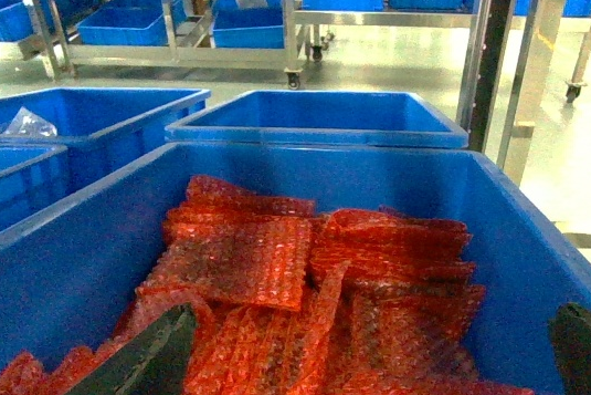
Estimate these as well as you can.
Question: Q: lateral offset of the large blue bin at pixel (64, 270) from the end effector's fingertips. [centimeters] Tell me briefly.
Answer: I'd say 19.2 centimetres to the left.

Question: Estimate depth: the large blue bin at pixel (64, 270). [centimeters] Tell me briefly.
Answer: Depth: 30.1 centimetres.

